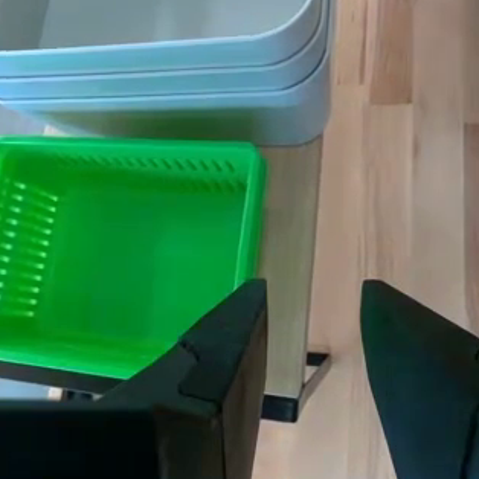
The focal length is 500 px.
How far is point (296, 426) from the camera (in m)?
0.41
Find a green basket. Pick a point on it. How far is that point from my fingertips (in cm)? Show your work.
Where the fingertips would meet: pixel (324, 304), depth ≈ 11.0 cm
Green basket: pixel (109, 261), depth ≈ 30.5 cm
Forward = object depth − fingertip depth = 30.5 − 11.0 = 19.5 cm
Right of the fingertips ≈ -11.5 cm
Down from the fingertips ≈ 0.8 cm
Straight-line distance = √(forward² + right² + down²) = √(19.5² + (-11.5)² + 0.8²) = 22.7 cm
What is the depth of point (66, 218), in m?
0.31
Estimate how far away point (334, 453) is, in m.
0.40
